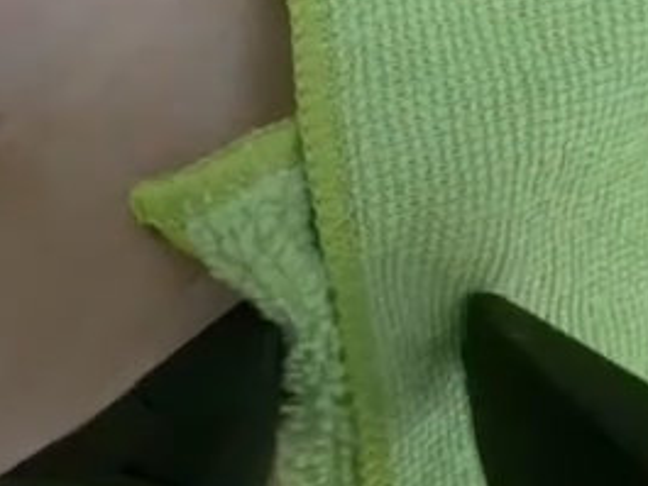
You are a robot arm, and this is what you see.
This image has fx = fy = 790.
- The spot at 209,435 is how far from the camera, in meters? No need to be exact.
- Approximately 0.07m
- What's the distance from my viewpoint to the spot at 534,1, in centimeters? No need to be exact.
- Approximately 10cm
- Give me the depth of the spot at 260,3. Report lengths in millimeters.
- Approximately 88mm
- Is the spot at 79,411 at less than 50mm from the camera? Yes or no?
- No
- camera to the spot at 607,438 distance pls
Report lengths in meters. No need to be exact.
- Approximately 0.07m
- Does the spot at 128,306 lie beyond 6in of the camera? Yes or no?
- No
